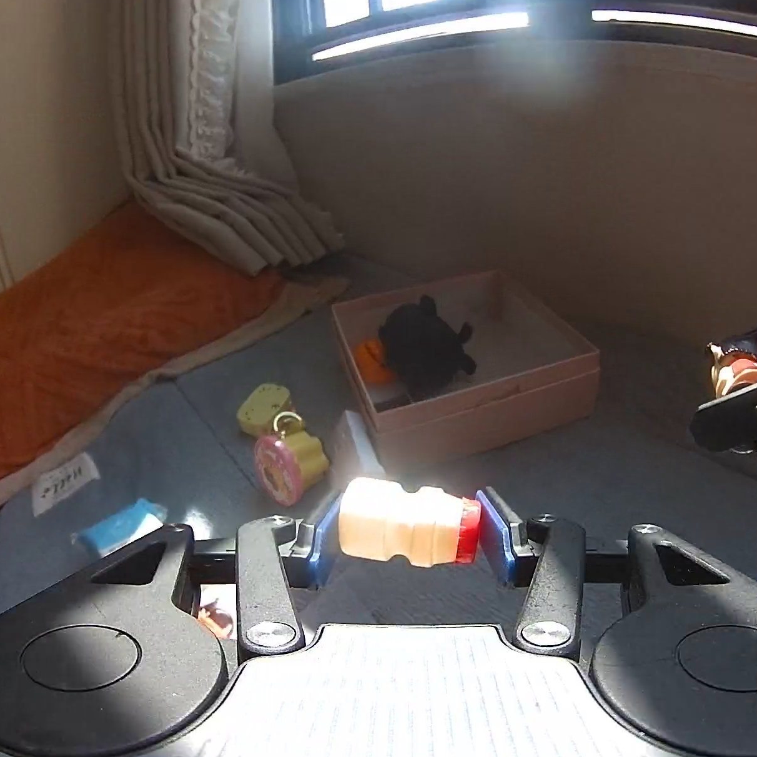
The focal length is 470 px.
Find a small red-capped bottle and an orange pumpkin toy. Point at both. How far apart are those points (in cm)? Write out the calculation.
Small red-capped bottle: pixel (406, 529), depth ≈ 12.0 cm
Orange pumpkin toy: pixel (372, 353), depth ≈ 46.7 cm
Difference across the image ≈ 8.1 cm
Depth difference = 46.7 - 12.0 = 34.7 cm
Straight-line distance = √(difference across the image² + depth difference²) = √(8.1² + 34.7²) = 35.6 cm
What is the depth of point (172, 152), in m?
0.540
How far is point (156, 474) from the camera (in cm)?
39.2
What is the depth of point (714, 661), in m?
0.047
